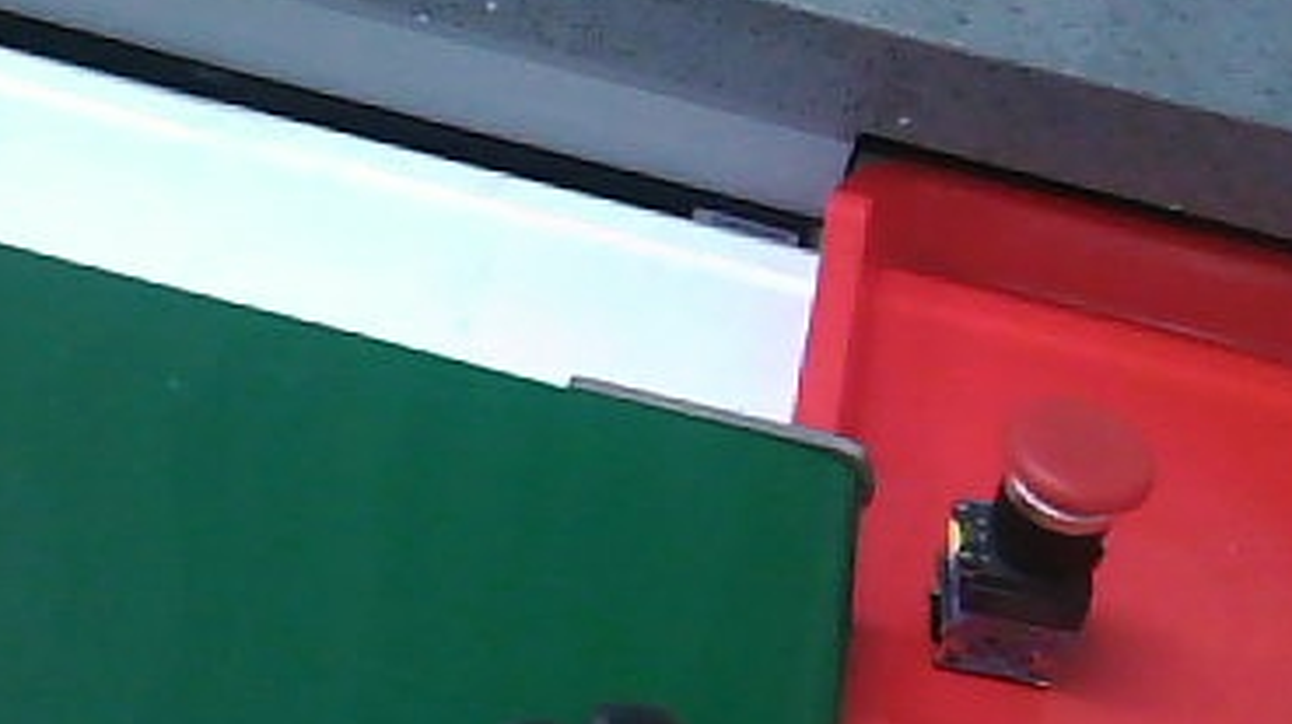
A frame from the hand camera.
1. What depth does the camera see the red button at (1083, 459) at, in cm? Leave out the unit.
43.2
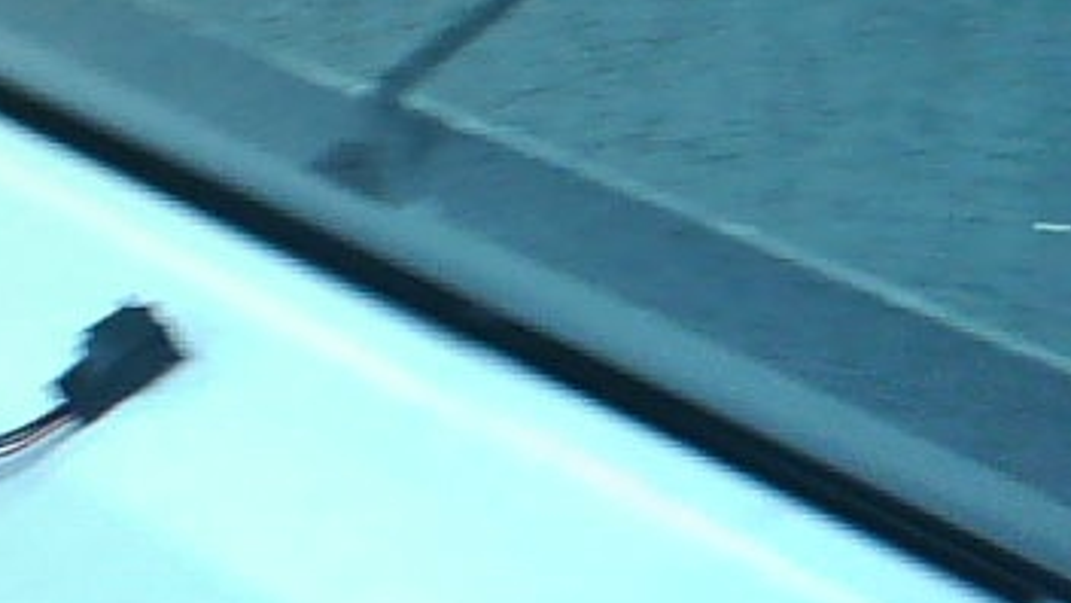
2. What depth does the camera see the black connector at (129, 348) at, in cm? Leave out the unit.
43.3
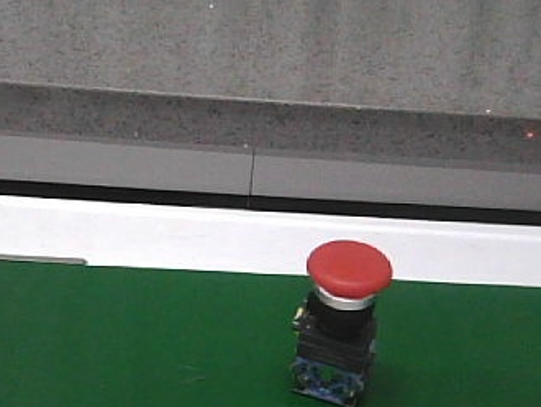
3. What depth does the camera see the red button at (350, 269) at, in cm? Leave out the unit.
35.6
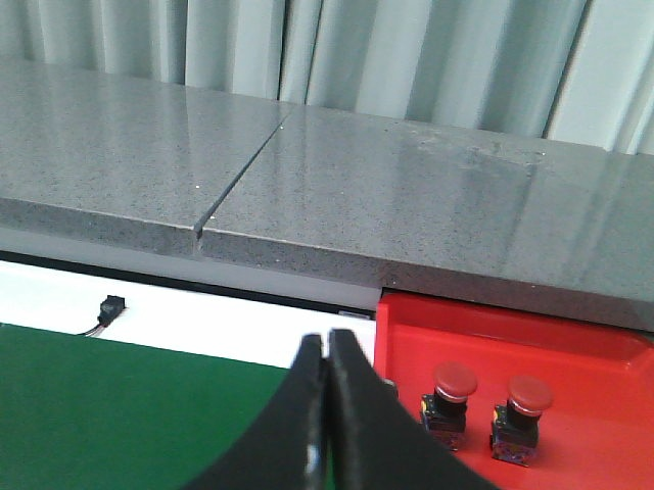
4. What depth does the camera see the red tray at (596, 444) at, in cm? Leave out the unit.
48.1
